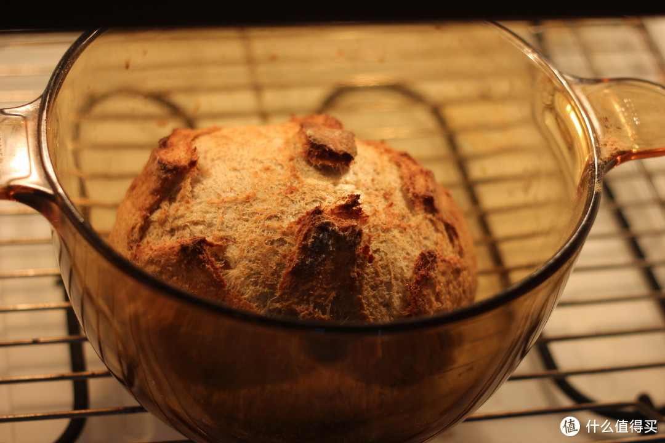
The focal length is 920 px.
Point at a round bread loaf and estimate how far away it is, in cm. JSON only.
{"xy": [298, 224], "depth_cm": 38.8}
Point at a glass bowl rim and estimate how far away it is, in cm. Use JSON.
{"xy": [305, 323], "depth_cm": 31.2}
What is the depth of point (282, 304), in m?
0.376
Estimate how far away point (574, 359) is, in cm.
50.3
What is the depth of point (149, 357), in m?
0.358
